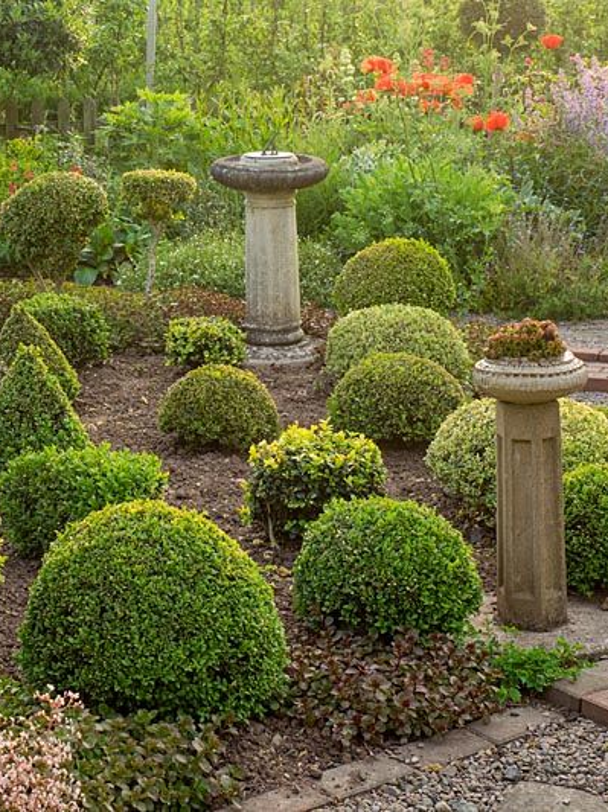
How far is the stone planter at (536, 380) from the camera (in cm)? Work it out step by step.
Endpoints: (473, 383), (587, 373)
True size ≈ 36.6 cm
Size in pixels = √((587 - 473)² + (383 - 373)²) = 114 px
Focal length ≈ 1470 px
Distance from the camera = focal length × true size / size in pixels = 1470 × 36.6 / 114 = 471.9 cm
